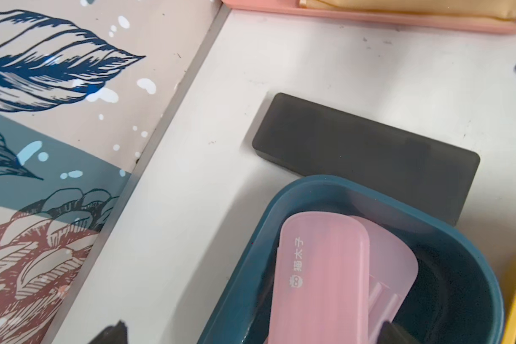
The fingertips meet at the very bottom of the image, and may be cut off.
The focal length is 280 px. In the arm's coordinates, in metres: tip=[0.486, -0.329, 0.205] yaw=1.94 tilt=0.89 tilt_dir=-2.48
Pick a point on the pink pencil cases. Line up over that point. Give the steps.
Pink pencil cases: pixel (321, 301)
Where the gripper would land: (315, 311)
Error right in the image: about 0.005 m
Error up in the image: about 0.007 m
Image right, in the arm's axes = (cos(yaw), sin(yaw)) = (cos(1.94), sin(1.94)) = (-0.361, 0.933)
Image up, in the arm's axes = (-sin(yaw), cos(yaw)) = (-0.933, -0.361)
Move = error right * image right + error up * image up = 0.005 * (-0.361, 0.933) + 0.007 * (-0.933, -0.361) = (-0.008, 0.002) m
Target = tip + move = (0.486, -0.329) + (-0.008, 0.002) = (0.478, -0.327) m
Length of the move = sqrt((-0.008)^2 + 0.002^2) = 0.008 m
Lined up already (within 0.02 m)? 0.008 < 0.02, so yes
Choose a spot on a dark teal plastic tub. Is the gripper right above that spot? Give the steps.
Dark teal plastic tub: pixel (483, 279)
Where the gripper would land: (315, 311)
Error right in the image: about 0.108 m
Error up in the image: about 0.019 m
Image right, in the arm's axes = (cos(yaw), sin(yaw)) = (cos(1.94), sin(1.94)) = (-0.361, 0.933)
Image up, in the arm's axes = (-sin(yaw), cos(yaw)) = (-0.933, -0.361)
Move = error right * image right + error up * image up = 0.108 * (-0.361, 0.933) + 0.019 * (-0.933, -0.361) = (-0.057, 0.094) m
Target = tip + move = (0.486, -0.329) + (-0.057, 0.094) = (0.429, -0.235) m
Length of the move = sqrt((-0.057)^2 + 0.094^2) = 0.110 m
Lined up (within 0.02 m)? 0.110 >= 0.02, so no
